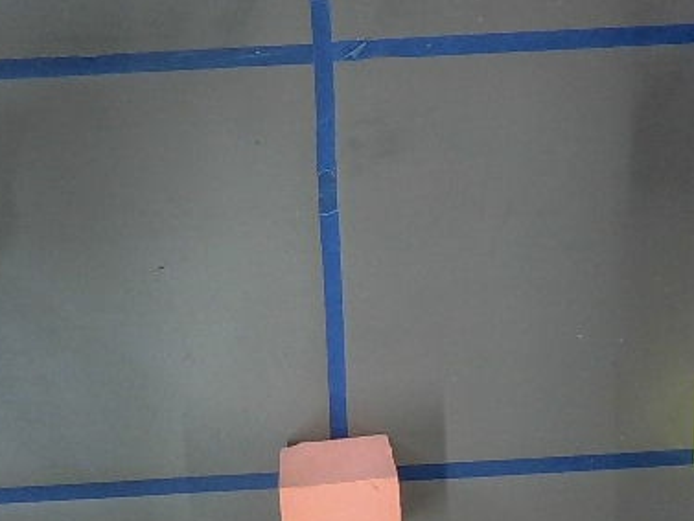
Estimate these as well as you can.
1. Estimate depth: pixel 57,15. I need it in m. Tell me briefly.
Pixel 57,15 appears at a camera distance of 0.436 m.
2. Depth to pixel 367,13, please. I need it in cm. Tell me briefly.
The distance from the camera to pixel 367,13 is 44.2 cm.
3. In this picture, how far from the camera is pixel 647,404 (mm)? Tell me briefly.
The estimated depth of pixel 647,404 from the camera is 492 mm.
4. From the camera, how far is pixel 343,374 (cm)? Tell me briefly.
Looking through the camera, pixel 343,374 is about 48.1 cm away.
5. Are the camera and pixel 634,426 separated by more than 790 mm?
nope
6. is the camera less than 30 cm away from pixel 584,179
nope
